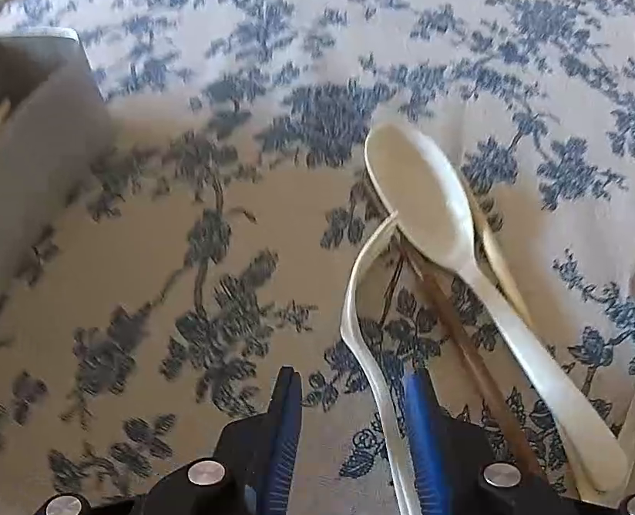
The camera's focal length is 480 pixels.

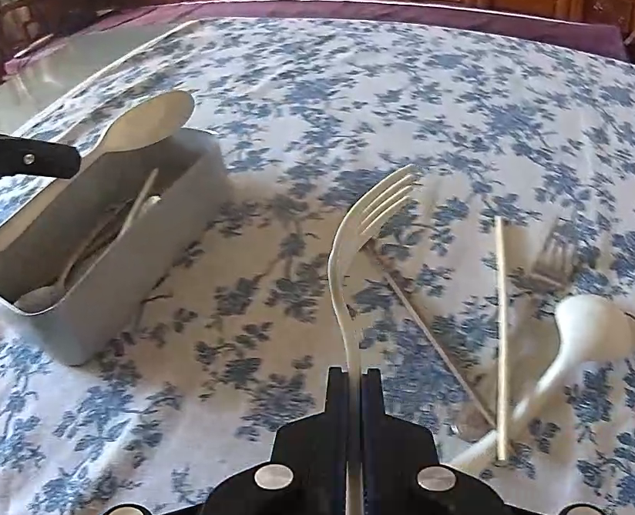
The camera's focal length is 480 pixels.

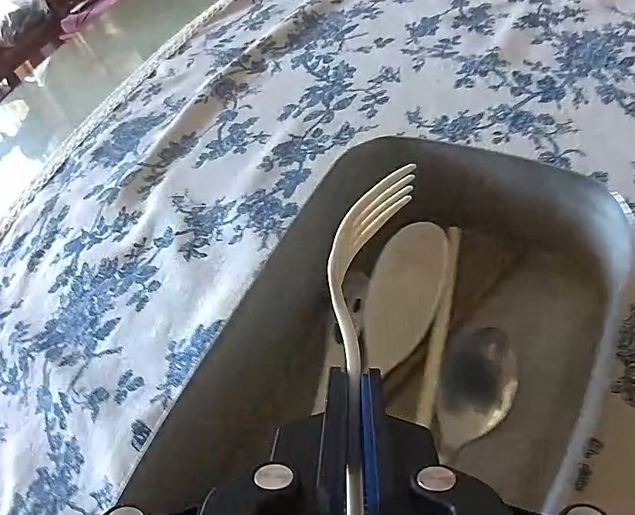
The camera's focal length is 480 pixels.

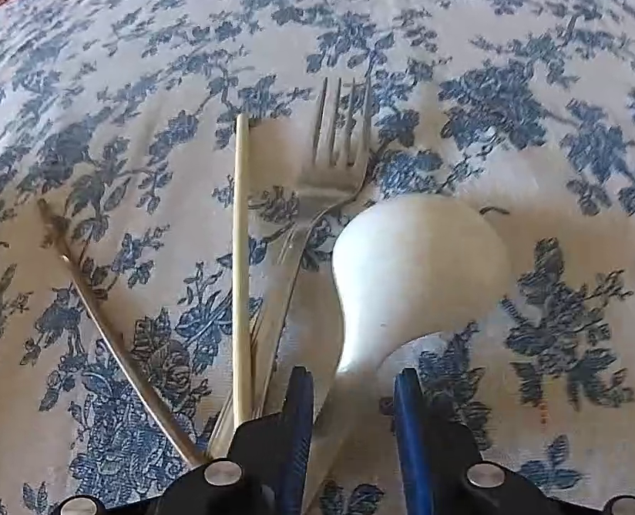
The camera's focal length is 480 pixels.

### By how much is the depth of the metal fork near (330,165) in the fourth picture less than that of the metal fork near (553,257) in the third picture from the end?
11.8 cm

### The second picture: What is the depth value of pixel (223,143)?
46.8 cm

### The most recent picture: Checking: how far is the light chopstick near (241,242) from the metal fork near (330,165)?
4.9 cm

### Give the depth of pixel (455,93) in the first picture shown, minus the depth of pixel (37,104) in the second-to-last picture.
-31.2 cm

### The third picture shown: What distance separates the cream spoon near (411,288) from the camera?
19.2 cm

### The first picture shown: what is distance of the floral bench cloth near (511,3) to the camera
29.1 cm

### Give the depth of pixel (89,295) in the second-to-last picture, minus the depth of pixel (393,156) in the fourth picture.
9.1 cm

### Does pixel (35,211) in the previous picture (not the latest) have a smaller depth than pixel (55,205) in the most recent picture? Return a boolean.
False

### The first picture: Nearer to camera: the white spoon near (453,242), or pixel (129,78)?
The white spoon near (453,242)

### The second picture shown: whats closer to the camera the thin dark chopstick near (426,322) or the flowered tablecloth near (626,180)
The thin dark chopstick

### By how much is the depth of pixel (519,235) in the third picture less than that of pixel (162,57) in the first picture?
6.0 cm

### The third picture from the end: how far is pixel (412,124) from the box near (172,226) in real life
25.2 cm

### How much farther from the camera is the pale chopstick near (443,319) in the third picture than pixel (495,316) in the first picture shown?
3.3 cm

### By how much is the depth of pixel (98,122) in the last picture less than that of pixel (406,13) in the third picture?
12.4 cm

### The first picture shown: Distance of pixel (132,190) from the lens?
19.7 cm

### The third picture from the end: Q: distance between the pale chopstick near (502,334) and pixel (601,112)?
35.9 cm

